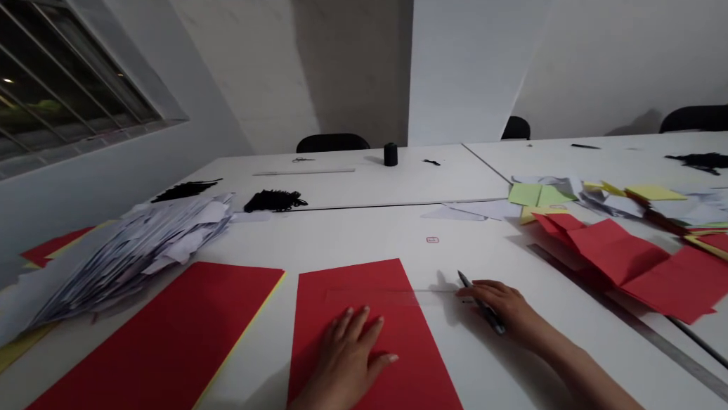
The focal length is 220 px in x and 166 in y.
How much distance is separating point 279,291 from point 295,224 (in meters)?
0.233

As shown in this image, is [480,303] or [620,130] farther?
[620,130]

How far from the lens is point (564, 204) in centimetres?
59.2

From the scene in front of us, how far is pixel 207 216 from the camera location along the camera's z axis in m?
0.508

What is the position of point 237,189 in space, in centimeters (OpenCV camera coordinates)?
(-43.8, -7.0, 80.8)

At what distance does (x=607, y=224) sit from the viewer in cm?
48.7

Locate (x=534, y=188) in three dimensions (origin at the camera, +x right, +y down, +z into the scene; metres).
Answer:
(0.524, -0.069, 0.654)

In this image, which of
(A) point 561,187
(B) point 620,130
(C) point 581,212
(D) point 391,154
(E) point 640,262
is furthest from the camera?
(B) point 620,130

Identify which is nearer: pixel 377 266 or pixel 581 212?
pixel 377 266

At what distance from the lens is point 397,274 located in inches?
16.91

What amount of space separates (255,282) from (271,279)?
0.033 meters

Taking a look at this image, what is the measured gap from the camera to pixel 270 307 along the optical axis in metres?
0.388

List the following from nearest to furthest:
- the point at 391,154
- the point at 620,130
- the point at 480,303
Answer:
the point at 480,303 < the point at 391,154 < the point at 620,130

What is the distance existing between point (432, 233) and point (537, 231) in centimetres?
25.2

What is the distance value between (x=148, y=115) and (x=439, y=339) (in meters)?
1.898

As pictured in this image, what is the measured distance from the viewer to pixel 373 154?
3.345 feet

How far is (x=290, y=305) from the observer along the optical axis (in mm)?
393

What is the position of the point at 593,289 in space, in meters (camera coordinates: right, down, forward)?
(0.415, 0.202, 0.364)

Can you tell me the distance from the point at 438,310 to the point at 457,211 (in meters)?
0.348

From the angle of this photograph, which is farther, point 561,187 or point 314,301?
point 561,187

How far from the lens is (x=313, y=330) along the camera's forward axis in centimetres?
34.7

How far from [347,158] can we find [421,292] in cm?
80.3

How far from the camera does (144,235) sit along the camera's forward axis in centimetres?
48.5
